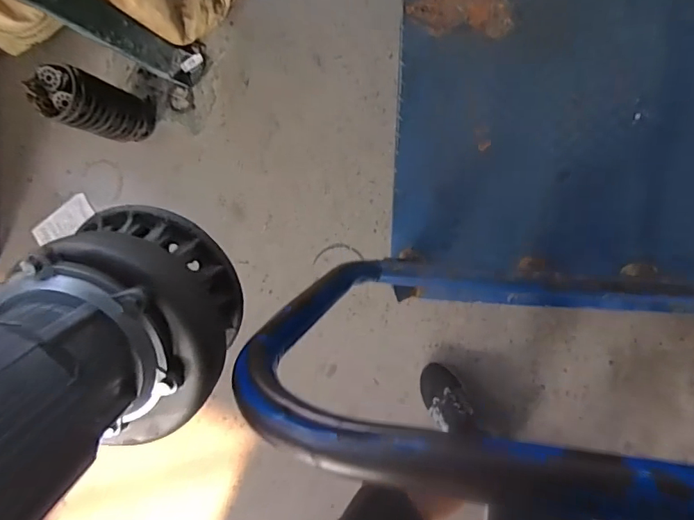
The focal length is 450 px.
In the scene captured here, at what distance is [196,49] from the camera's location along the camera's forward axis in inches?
53.05

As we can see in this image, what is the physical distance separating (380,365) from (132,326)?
3.082 feet

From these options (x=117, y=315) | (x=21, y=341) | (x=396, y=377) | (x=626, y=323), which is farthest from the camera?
(x=396, y=377)

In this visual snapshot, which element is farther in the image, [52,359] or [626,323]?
[626,323]

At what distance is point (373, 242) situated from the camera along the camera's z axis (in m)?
1.22

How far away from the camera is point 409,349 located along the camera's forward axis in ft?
3.86

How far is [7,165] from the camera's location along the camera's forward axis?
161.8 cm

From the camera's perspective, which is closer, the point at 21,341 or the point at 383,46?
the point at 21,341

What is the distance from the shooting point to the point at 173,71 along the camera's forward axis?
4.387 ft

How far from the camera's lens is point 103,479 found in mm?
1632

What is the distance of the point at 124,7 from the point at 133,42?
99mm

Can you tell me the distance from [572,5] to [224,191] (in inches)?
38.71

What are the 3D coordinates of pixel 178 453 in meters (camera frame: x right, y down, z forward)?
(-0.577, 0.677, 1.702)

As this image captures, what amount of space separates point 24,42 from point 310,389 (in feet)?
4.35

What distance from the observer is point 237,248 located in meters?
1.33

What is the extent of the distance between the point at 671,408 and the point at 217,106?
56.47 inches

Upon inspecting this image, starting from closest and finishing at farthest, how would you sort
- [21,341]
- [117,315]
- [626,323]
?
1. [21,341]
2. [117,315]
3. [626,323]

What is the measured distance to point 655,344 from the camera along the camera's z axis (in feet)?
3.29

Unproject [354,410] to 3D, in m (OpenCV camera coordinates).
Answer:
(0.027, 0.406, 1.237)

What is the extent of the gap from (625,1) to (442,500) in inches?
40.34

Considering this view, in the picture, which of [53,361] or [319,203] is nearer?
[53,361]

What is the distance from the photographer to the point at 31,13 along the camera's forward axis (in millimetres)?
1381

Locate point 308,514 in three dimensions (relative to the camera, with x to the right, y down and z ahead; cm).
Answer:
(-10.5, 74.3, 136.3)
